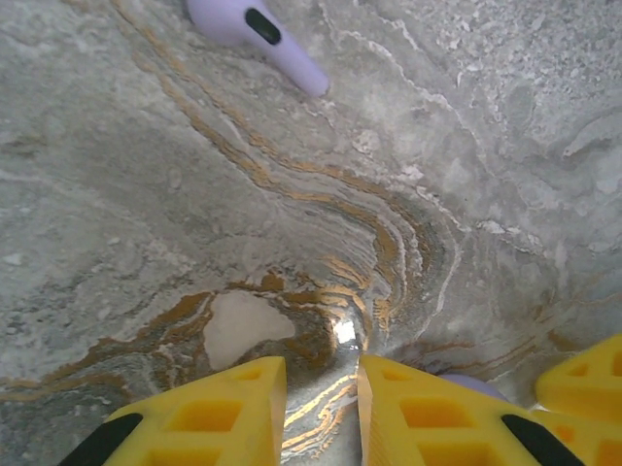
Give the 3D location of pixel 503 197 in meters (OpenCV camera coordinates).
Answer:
(0.059, -0.011, 0.114)

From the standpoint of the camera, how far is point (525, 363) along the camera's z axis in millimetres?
130

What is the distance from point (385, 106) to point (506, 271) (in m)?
0.07

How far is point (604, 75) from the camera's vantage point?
4.74 inches

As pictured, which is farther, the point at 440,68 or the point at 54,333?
the point at 440,68

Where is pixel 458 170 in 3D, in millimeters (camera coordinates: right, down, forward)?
(42, -18, 107)

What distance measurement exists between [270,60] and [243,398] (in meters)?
0.07

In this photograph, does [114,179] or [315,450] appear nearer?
[114,179]

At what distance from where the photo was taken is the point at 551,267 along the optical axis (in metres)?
0.13

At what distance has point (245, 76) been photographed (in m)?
0.08

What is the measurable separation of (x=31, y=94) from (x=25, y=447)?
0.239ft

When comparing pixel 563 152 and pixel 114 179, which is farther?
pixel 563 152

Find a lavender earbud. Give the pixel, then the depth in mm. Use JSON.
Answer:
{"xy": [259, 33], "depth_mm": 70}

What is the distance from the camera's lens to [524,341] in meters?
0.13

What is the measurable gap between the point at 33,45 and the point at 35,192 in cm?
2.7

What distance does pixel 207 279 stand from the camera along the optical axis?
8.8 cm

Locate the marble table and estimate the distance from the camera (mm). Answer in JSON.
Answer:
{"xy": [467, 146], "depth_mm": 107}

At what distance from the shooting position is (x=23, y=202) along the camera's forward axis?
0.07m

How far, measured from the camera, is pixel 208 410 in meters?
0.07
